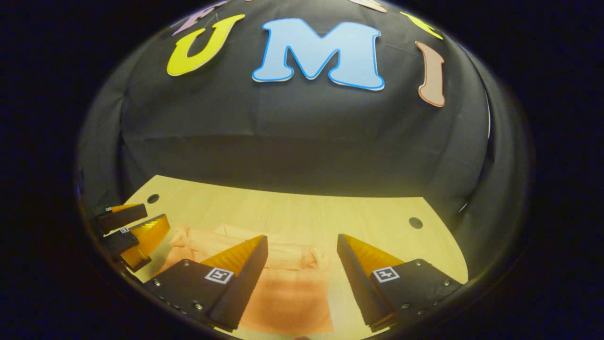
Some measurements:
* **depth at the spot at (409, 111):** 0.330 m.
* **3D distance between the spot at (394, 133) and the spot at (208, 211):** 0.565 m.
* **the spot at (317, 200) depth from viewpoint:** 0.412 m.
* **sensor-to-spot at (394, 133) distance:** 0.369 m.
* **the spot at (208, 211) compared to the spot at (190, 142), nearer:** The spot at (208, 211).
